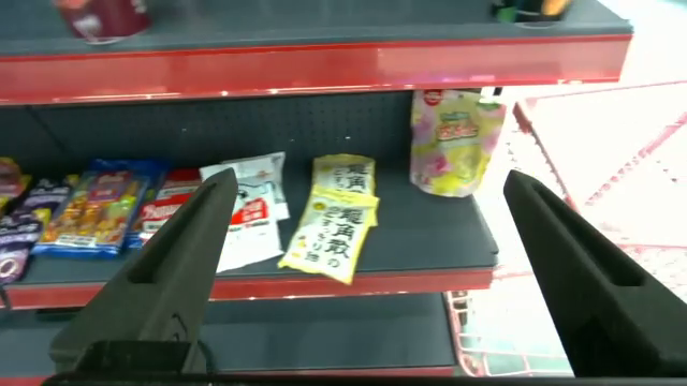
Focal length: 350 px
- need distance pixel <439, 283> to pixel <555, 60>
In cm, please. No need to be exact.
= 43
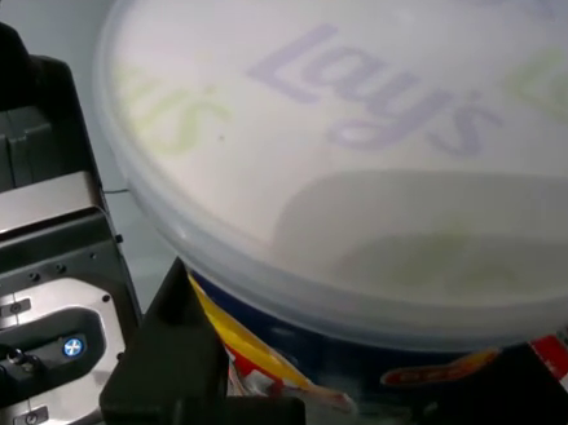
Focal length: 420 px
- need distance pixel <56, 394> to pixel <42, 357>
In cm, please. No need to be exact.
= 4
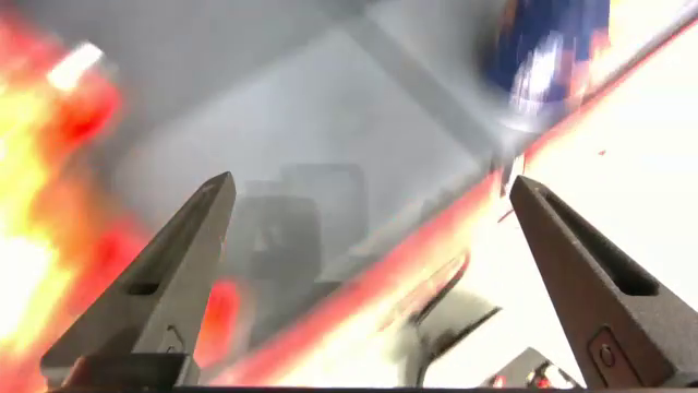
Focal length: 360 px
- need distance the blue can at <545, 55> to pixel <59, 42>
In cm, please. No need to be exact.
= 31
